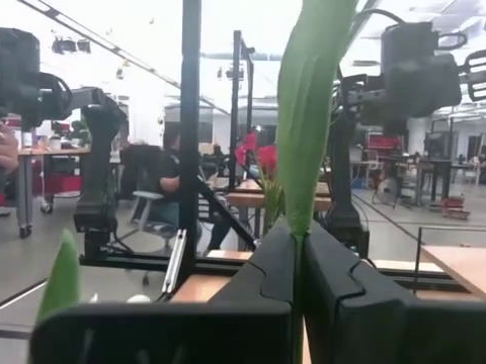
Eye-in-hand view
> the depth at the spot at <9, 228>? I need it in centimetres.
368.9 cm
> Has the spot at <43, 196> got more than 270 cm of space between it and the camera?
Yep
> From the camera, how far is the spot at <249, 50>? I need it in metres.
2.356 m
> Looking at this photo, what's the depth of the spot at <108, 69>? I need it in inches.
179.3 in
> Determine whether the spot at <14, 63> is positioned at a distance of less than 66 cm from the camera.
Yep
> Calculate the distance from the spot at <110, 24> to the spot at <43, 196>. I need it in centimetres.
228.2 cm
